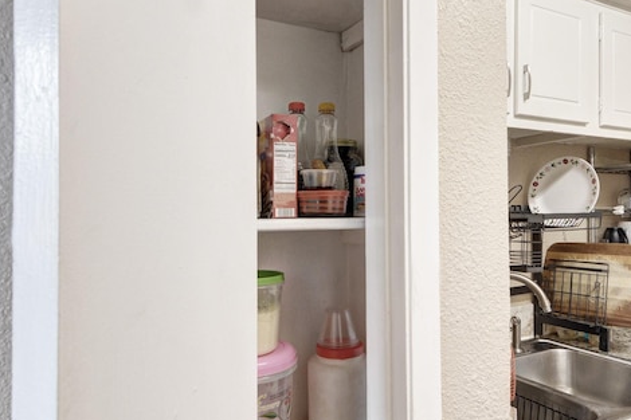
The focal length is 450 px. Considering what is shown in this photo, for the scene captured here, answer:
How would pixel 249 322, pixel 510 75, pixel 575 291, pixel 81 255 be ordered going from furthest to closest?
1. pixel 575 291
2. pixel 510 75
3. pixel 249 322
4. pixel 81 255

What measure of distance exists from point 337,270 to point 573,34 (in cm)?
112

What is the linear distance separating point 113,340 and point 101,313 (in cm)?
2

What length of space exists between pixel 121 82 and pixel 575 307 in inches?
68.4

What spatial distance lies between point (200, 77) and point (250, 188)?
10 cm

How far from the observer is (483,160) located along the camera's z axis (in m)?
0.72

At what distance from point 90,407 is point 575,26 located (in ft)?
5.39

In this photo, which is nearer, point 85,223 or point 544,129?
point 85,223

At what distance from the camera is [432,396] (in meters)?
0.63

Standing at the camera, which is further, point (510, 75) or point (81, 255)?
point (510, 75)

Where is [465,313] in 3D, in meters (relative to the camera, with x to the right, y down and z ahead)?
(0.23, 0.16, 0.69)

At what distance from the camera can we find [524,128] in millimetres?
1339

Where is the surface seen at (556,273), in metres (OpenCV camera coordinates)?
(0.92, 0.24, 1.68)

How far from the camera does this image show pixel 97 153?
34cm

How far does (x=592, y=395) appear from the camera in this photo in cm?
140

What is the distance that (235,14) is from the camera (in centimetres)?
39

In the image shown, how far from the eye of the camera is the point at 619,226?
1817 millimetres

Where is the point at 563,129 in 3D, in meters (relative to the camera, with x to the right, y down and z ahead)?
(0.77, -0.25, 1.39)

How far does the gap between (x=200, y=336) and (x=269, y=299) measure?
380 millimetres

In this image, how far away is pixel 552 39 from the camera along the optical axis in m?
1.38

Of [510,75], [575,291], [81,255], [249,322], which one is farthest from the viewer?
[575,291]

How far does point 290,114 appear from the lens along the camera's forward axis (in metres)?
0.77

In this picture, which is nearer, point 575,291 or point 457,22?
point 457,22
